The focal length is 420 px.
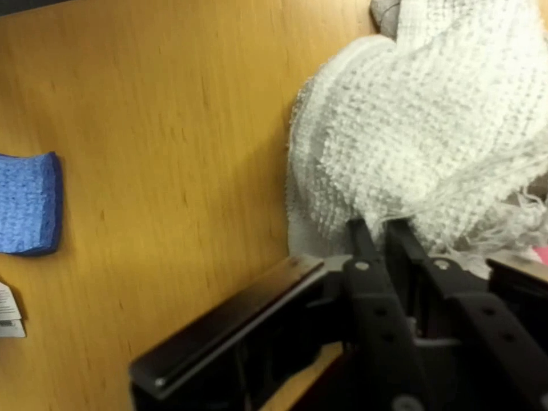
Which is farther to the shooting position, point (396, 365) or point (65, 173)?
point (65, 173)

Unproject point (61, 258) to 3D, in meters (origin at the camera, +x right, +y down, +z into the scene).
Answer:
(-0.151, 0.038, 0.315)

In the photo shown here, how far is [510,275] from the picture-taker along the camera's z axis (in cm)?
11.4

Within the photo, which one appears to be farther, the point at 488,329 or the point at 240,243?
the point at 240,243

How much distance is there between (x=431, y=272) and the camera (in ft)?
0.379

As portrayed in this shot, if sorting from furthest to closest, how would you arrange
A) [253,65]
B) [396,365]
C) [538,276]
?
[253,65]
[538,276]
[396,365]

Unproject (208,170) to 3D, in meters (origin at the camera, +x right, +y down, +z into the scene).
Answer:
(-0.043, -0.023, 0.284)

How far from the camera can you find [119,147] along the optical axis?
0.292m

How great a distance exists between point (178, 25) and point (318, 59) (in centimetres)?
9.1

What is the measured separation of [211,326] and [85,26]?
10.08 inches

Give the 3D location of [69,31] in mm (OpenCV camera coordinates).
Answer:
(-132, -113, 284)

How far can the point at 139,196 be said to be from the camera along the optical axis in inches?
11.66

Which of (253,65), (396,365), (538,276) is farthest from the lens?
(253,65)

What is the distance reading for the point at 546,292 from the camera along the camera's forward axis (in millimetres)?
105

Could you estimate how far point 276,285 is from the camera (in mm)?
115

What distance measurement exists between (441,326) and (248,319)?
0.050 meters

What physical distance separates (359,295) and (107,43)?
0.832 feet

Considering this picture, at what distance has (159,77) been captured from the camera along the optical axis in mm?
279

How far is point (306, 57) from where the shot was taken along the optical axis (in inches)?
10.21

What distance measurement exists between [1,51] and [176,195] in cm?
14.8

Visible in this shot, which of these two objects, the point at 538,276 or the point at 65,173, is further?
the point at 65,173

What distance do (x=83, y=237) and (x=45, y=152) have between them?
0.063 metres

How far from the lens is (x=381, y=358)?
0.078 metres
